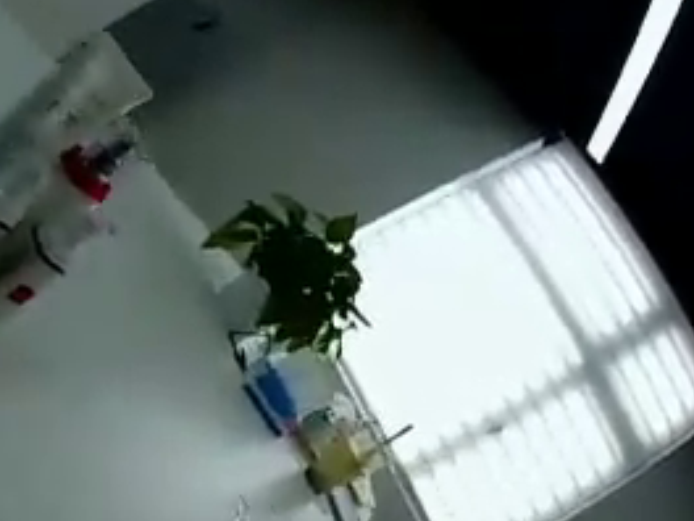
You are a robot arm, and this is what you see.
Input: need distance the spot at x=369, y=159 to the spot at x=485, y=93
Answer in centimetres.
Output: approx 81.3 cm
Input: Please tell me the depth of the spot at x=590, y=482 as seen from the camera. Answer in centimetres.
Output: 237.3 cm or so.
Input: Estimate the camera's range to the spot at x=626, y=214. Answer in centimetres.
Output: The spot at x=626, y=214 sits about 280.6 cm away.
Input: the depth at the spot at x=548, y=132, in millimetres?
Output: Somewhere near 2945 mm.
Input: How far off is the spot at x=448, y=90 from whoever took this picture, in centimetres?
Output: It's roughly 302.7 cm from the lens.
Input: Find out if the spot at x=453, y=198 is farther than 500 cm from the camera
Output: nope
